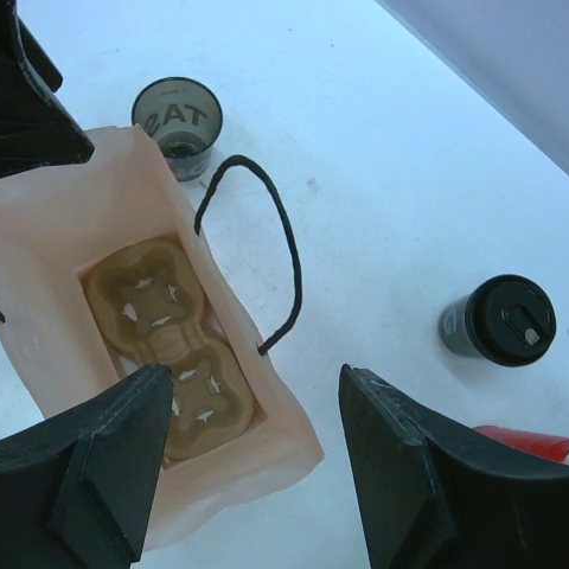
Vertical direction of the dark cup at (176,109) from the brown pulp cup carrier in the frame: up
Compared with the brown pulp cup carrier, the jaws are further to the right in the image.
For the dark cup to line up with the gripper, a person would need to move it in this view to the right.
